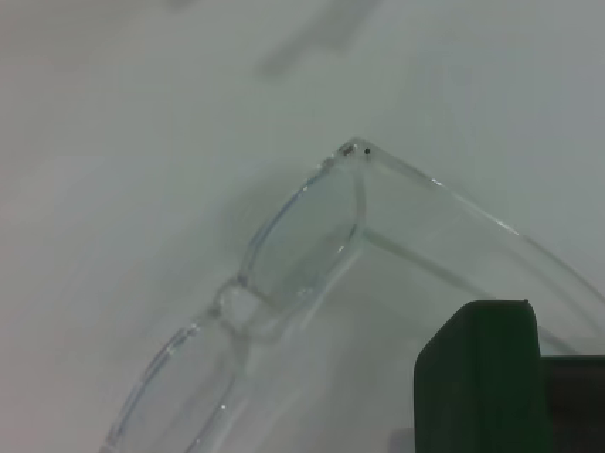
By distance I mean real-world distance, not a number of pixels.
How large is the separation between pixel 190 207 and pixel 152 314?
58mm

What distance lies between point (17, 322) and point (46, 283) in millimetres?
22

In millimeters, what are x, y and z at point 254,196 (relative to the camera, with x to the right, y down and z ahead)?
(-24, -15, 426)

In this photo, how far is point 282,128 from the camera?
0.442 m

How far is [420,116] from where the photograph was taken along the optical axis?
432 mm

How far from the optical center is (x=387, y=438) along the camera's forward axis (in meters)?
0.369

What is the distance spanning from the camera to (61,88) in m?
0.488

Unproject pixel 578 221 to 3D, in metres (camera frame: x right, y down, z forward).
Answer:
(0.131, -0.002, 0.407)

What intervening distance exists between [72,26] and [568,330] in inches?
12.77

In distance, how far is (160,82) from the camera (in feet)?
1.556

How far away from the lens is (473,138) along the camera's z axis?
0.423 metres

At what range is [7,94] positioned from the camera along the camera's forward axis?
19.40 inches

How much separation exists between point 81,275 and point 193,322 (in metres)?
0.065

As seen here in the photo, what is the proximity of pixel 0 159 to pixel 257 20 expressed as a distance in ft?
0.520

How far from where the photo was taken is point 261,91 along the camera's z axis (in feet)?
1.494

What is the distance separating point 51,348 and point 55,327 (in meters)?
0.010

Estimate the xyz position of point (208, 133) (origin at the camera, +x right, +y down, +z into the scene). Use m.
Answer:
(-0.049, -0.048, 0.450)

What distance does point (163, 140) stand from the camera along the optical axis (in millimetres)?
456
